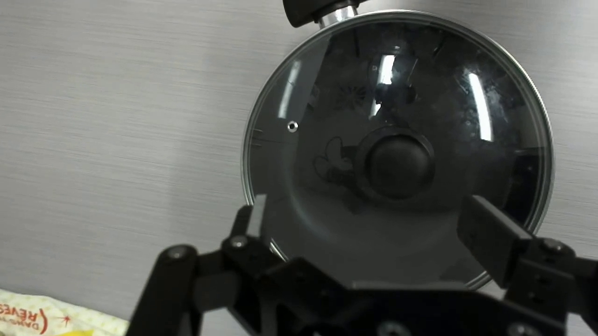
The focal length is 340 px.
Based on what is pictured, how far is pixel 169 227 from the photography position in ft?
1.417

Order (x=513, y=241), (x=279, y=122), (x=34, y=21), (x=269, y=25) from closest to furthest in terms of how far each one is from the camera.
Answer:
(x=513, y=241) < (x=279, y=122) < (x=269, y=25) < (x=34, y=21)

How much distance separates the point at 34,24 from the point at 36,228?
266 millimetres

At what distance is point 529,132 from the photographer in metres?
0.264

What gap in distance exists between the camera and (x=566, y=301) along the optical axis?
86 mm

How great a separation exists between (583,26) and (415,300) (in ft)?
1.368

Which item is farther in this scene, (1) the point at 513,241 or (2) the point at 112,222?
(2) the point at 112,222

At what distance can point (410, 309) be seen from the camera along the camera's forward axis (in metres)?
0.090

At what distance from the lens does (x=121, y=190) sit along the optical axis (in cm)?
43.8

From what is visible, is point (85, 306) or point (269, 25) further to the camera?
point (85, 306)

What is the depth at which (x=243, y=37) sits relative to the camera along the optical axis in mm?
405

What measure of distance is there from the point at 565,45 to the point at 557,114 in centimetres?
7.2

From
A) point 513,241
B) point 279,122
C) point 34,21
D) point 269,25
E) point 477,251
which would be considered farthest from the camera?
point 34,21

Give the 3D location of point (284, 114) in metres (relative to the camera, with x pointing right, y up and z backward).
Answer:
(-0.014, 0.050, -0.310)

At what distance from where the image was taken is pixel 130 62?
0.426m

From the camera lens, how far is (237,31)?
1.332ft

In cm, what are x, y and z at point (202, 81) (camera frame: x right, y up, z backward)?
(-11.8, 10.6, -41.5)

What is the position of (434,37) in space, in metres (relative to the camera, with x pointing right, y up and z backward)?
(0.107, 0.106, -0.274)

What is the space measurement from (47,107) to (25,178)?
100 millimetres

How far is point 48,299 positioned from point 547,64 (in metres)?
0.665

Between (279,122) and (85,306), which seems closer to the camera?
(279,122)

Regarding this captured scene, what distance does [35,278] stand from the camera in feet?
1.518

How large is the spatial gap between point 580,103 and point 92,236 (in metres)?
0.594
